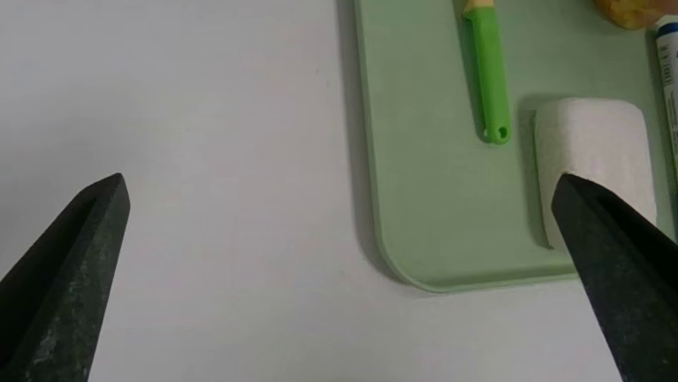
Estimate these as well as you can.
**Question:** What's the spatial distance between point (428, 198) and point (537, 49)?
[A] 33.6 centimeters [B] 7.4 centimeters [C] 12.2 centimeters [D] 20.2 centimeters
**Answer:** C

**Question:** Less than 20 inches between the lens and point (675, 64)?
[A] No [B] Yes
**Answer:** B

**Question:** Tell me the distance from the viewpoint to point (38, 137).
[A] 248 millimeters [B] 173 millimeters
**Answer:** A

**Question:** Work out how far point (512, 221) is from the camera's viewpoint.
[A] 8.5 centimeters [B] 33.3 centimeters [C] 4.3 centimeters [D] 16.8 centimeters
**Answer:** B

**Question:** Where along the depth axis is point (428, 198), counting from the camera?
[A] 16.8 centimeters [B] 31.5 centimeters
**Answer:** B

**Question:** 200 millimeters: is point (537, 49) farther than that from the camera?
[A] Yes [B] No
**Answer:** A

